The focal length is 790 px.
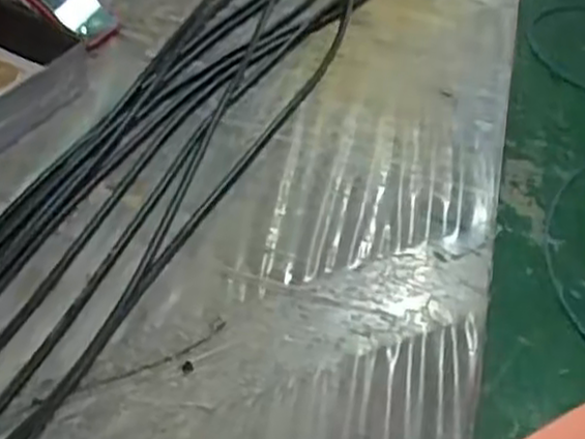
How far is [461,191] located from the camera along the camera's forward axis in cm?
81.1

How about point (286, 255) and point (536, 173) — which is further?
point (536, 173)

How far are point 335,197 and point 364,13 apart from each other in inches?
15.67

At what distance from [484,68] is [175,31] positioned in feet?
1.276

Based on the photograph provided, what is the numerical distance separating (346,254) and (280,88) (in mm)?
268

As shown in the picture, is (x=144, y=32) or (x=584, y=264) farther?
(x=584, y=264)

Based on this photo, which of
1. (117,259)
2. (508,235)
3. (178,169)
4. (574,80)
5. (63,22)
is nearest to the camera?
(117,259)

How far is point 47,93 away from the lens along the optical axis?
0.805 meters

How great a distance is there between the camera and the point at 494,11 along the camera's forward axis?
1076 millimetres

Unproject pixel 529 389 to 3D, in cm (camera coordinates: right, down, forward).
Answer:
(47.1, 33.8, 161.8)

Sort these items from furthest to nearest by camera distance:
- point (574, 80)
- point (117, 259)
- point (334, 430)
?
1. point (574, 80)
2. point (117, 259)
3. point (334, 430)

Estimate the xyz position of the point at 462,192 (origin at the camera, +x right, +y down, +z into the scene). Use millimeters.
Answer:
(172, -28, 811)

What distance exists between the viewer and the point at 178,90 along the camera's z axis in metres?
0.885

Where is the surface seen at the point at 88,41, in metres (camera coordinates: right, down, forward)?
(-0.241, -0.210, 0.910)

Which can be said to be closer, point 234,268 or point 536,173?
point 234,268

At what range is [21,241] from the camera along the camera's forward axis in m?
0.675

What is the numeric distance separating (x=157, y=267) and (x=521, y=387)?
1.163 metres

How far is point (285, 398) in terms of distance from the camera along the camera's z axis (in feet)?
1.968

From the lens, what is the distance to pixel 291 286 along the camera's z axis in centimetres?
68.8

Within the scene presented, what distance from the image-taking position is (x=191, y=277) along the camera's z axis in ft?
2.211

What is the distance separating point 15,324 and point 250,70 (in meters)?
0.451

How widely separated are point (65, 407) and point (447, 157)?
0.483 meters

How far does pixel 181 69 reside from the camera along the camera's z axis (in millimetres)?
917
